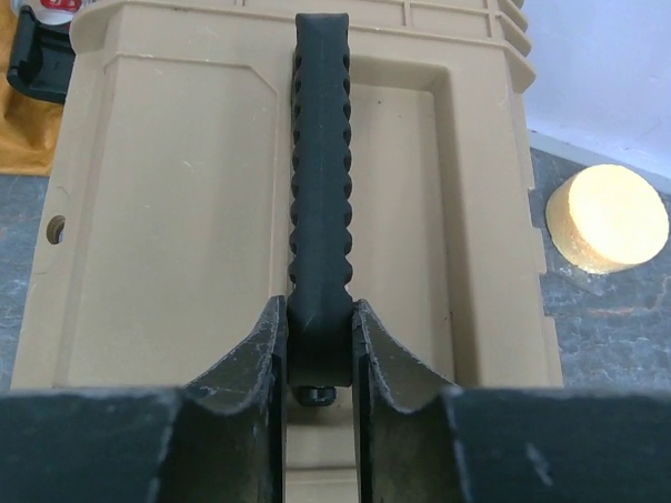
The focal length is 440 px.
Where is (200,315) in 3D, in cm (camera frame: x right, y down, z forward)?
(-5.2, 2.5, 16.5)

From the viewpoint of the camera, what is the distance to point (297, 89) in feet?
0.525

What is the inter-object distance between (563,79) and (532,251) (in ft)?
1.078

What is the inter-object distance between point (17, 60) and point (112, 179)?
146 mm

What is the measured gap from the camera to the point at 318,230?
0.139 m

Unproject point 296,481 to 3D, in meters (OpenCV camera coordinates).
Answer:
(-0.014, 0.082, 0.153)

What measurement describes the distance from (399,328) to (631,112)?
1.398 feet

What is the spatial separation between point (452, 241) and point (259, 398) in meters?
0.149

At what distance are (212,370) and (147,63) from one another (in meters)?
0.163

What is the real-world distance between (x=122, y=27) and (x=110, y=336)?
0.140 m

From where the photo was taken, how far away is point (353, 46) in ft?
0.701

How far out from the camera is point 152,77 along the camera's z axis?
0.192 meters

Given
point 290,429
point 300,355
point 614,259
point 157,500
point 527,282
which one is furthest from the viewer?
point 614,259

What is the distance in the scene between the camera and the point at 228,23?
0.205 metres

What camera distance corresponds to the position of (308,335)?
13.0 cm

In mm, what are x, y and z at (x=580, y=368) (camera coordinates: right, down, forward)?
(237, 113, 419)

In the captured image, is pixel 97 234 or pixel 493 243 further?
pixel 493 243

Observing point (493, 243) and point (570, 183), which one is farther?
point (570, 183)

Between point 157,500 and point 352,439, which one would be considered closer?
point 157,500

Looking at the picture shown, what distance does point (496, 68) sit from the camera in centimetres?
22.5

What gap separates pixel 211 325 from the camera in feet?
0.539

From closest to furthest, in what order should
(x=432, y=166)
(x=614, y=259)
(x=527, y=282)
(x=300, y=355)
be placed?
(x=300, y=355) < (x=527, y=282) < (x=432, y=166) < (x=614, y=259)

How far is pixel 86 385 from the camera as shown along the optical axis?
0.155m
